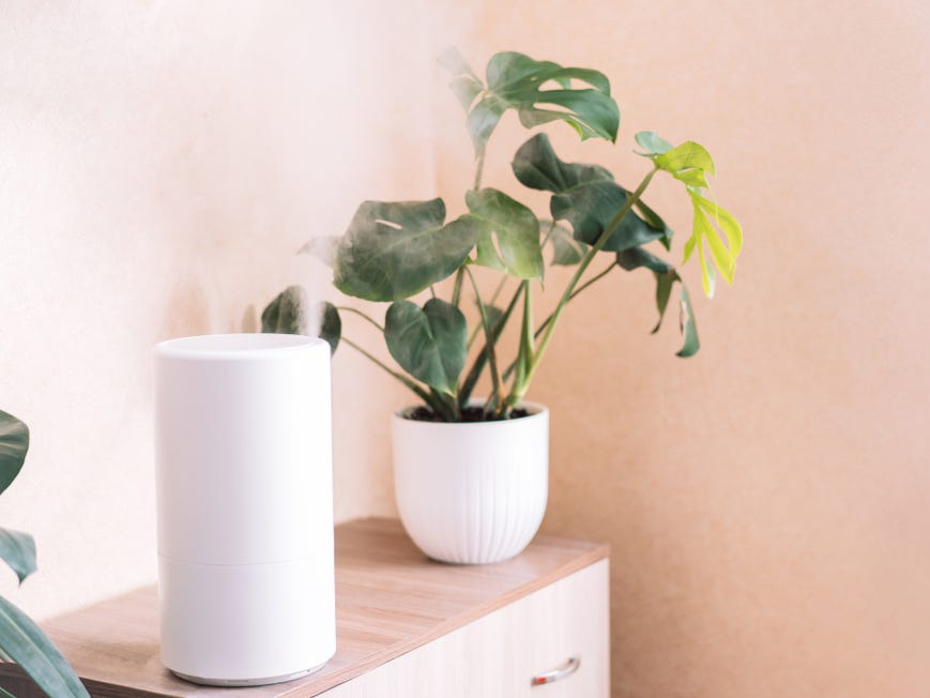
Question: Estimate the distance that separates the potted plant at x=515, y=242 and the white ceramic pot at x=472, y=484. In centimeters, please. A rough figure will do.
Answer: I'd say 23cm.

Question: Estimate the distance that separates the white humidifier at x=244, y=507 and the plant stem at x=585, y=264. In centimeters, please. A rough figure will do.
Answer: I'd say 42cm.

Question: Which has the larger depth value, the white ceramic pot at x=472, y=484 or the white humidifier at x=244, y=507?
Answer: The farther one is the white ceramic pot.

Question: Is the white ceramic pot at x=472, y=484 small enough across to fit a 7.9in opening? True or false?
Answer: True

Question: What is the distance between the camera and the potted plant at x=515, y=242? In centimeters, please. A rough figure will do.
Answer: Roughly 146cm.

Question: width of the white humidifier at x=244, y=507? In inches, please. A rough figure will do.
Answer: The white humidifier at x=244, y=507: about 5in.

